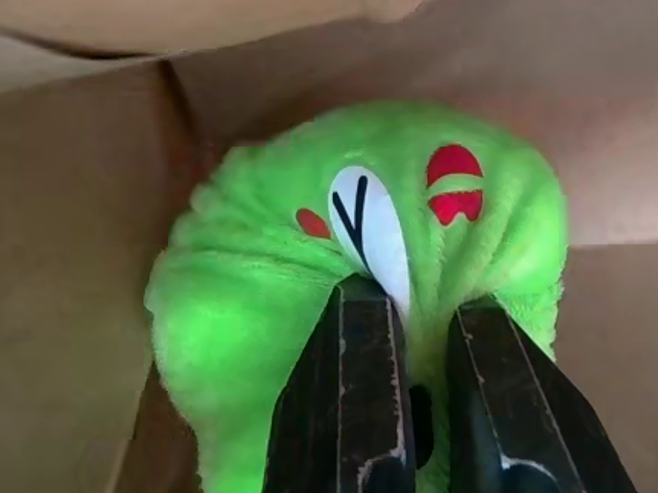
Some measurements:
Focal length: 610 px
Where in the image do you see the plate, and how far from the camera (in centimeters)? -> not visible
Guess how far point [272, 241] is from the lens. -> 10.9 centimeters
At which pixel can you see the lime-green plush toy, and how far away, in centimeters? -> [332, 267], 10.4 centimeters
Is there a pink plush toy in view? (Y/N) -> N
